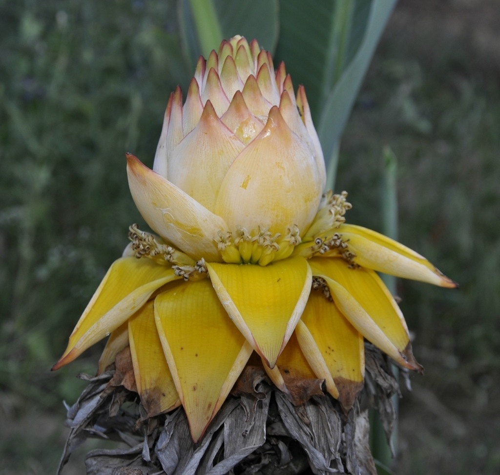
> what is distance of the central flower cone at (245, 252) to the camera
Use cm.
Looks like 41.7 cm.
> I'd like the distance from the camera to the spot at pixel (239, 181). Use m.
It's 0.401 m away.
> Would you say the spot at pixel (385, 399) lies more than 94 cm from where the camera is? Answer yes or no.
no
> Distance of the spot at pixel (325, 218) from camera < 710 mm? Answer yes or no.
yes
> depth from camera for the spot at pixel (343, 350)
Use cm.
The spot at pixel (343, 350) sits about 41.5 cm away.
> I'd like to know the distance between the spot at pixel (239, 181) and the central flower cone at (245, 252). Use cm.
I'd say 3.9 cm.
